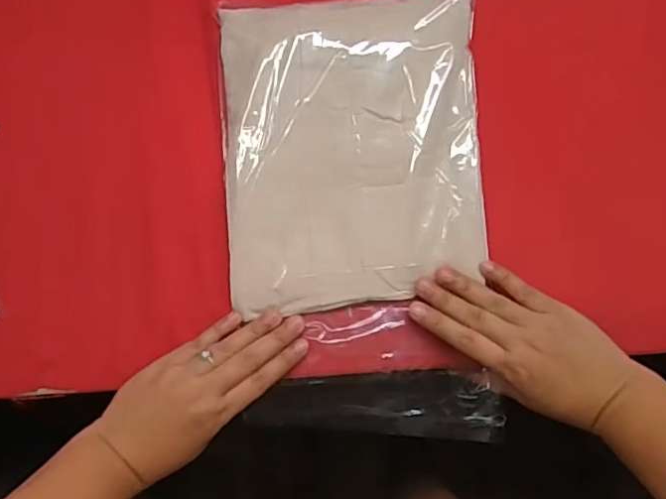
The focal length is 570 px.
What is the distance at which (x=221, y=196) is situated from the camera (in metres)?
0.487

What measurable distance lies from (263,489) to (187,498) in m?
0.186

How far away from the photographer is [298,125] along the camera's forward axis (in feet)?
1.563

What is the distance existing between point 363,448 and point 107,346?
0.883 m

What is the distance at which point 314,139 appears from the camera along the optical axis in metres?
0.477

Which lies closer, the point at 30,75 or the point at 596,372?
the point at 596,372

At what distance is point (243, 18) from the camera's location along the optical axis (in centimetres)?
48.4

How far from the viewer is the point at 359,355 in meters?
0.482

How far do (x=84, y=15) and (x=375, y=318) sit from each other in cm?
36.7

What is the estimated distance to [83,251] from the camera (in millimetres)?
481

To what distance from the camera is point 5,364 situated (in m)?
0.462

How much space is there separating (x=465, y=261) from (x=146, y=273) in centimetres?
26.9

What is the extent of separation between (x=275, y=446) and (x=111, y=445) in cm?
86.5

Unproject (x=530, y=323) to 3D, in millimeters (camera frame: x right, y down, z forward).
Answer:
(155, 59, 453)

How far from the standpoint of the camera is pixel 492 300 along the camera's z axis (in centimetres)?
47.2

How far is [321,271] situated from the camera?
47.5 cm

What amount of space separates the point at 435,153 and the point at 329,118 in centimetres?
9.3

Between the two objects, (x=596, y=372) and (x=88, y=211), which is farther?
(x=88, y=211)

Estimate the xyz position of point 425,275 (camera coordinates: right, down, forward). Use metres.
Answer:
(0.077, 0.022, 0.483)

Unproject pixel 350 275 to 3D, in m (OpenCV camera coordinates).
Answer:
(0.015, 0.022, 0.476)
